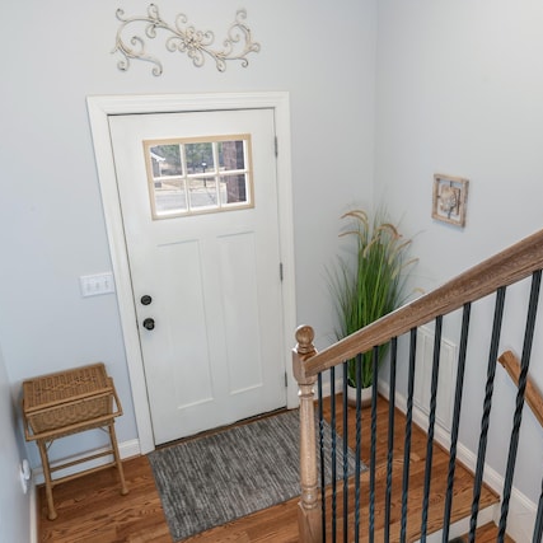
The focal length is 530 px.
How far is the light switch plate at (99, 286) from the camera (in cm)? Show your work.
Edge pixels: (80, 287), (114, 281)
Physical size ≈ 18.4 cm
Size in the image = sqrt((114 - 80)^2 + (287 - 281)^2) = 35 px
Depth = focal length * physical size / size in the image = 530 * 18.4 / 35 = 278.6 cm
